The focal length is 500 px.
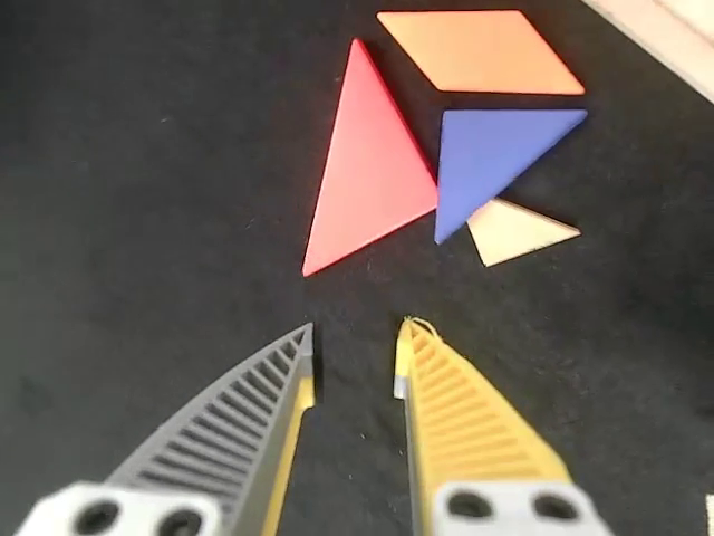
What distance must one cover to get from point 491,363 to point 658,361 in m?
0.063

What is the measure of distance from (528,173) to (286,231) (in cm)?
10.6

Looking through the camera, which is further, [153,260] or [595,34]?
[153,260]

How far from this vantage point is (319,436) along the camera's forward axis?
0.254 metres

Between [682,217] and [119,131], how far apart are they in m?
0.241

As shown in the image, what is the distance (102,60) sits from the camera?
0.235 metres

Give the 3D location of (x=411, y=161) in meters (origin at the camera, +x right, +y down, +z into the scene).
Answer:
(0.022, -0.043, 0.202)

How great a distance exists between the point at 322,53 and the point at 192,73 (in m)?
0.062

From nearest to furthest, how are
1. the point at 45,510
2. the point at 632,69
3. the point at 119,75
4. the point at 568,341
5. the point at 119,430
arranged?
the point at 45,510 < the point at 632,69 < the point at 568,341 < the point at 119,75 < the point at 119,430

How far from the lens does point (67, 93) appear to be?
0.245 meters

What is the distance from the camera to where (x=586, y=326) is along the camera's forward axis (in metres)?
0.200

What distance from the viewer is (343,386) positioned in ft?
0.793

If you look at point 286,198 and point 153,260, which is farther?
point 153,260

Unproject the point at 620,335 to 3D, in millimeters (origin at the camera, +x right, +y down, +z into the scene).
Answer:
(103, 26, 197)

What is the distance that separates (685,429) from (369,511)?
0.149 m

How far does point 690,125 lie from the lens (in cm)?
17.1

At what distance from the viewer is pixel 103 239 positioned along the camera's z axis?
0.263m

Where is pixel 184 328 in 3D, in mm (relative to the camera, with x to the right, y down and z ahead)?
(-89, 31, 262)

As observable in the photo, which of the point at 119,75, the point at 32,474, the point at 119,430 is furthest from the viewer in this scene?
the point at 32,474

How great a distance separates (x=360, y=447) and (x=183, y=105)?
0.594ft

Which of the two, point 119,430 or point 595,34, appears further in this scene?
point 119,430

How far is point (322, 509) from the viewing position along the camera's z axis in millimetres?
266

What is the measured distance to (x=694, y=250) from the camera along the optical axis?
18.1cm
